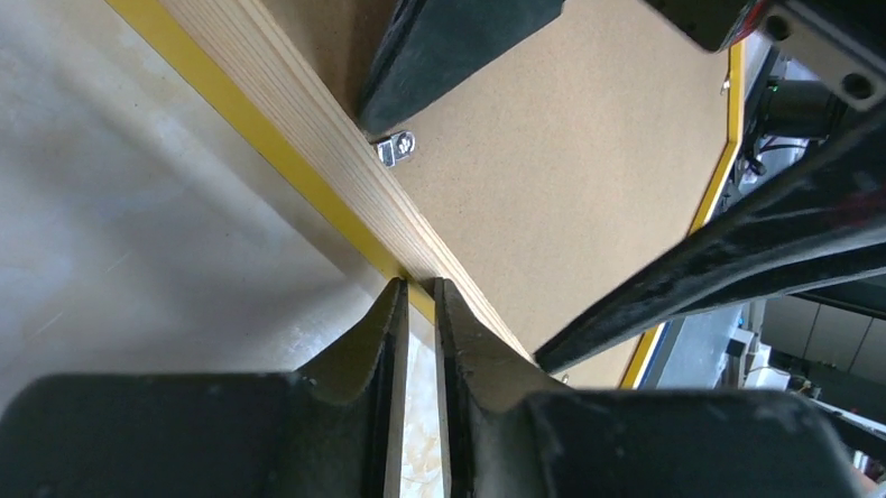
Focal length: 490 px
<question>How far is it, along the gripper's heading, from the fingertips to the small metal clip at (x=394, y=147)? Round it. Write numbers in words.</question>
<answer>Two centimetres.</answer>
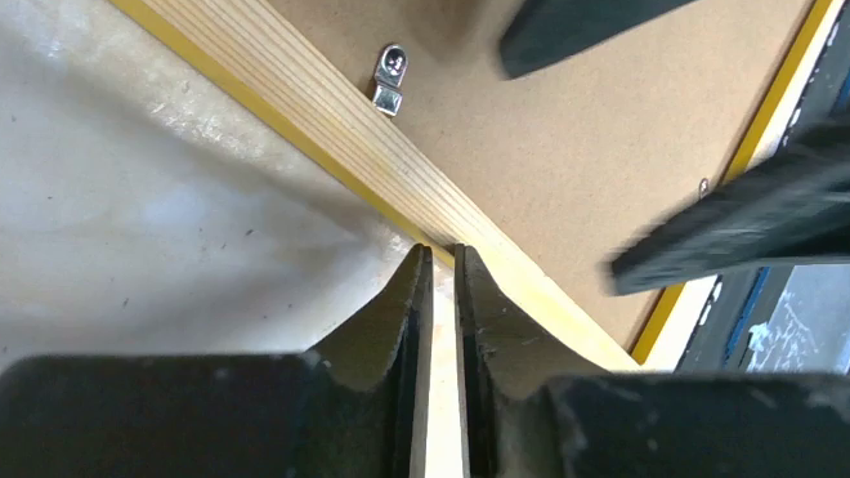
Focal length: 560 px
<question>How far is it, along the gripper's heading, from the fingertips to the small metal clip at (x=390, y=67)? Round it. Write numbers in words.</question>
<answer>Three centimetres.</answer>
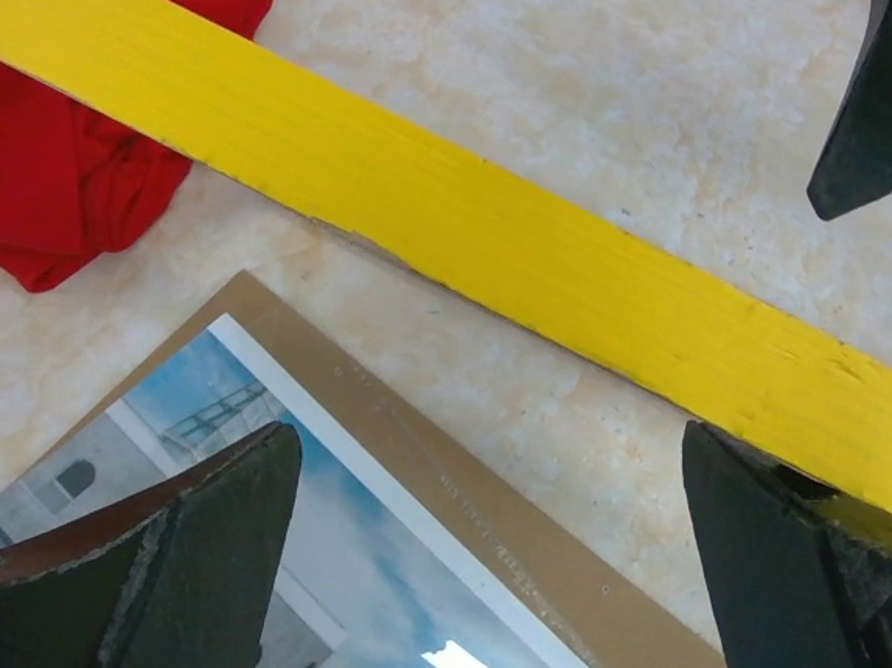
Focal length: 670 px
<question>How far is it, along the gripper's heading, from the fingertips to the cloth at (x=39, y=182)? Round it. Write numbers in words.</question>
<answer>Twenty-two centimetres.</answer>
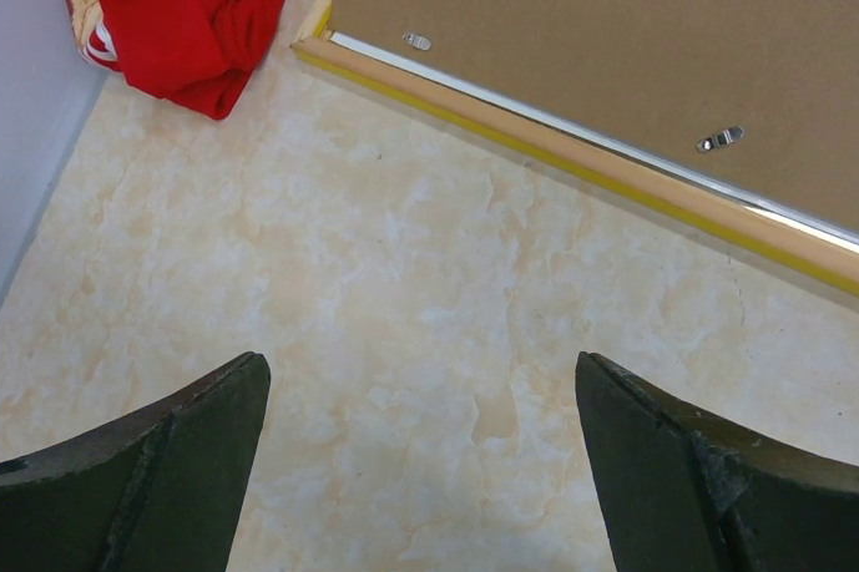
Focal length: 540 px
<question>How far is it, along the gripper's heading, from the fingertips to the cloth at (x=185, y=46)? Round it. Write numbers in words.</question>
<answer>Thirty-two centimetres.</answer>
